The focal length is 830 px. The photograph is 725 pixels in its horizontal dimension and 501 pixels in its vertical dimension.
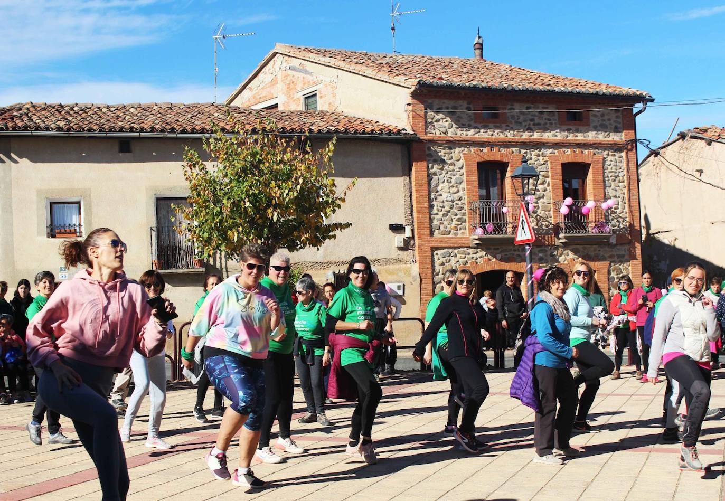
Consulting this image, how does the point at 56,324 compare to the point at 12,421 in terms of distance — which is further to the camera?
the point at 12,421

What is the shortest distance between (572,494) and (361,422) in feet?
6.62

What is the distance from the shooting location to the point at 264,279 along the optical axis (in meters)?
7.62

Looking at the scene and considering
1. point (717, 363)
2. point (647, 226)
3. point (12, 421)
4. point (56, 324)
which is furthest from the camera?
point (647, 226)

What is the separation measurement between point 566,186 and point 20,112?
16.0 meters

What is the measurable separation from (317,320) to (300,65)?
19.6m

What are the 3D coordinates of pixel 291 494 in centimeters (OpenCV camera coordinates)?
(-51, 177, 600)

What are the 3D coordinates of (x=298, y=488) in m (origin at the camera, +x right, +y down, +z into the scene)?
(-0.48, 1.78, 6.19)

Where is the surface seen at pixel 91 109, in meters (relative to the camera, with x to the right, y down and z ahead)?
(-7.57, -3.96, 23.18)

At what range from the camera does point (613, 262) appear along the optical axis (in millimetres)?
25950

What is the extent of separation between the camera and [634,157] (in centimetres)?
2654

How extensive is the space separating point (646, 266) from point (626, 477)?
2589cm

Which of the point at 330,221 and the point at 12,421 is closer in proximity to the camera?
the point at 12,421

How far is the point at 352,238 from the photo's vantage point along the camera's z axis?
2338cm

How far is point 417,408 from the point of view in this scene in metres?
10.6

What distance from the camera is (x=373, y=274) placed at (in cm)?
780

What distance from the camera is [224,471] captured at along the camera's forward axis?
19.9ft

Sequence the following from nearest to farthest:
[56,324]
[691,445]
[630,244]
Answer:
[56,324]
[691,445]
[630,244]

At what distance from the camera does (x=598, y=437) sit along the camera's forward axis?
26.9 feet

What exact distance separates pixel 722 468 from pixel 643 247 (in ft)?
87.5

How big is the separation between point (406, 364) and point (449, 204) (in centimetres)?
661

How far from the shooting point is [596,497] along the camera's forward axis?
19.0 ft
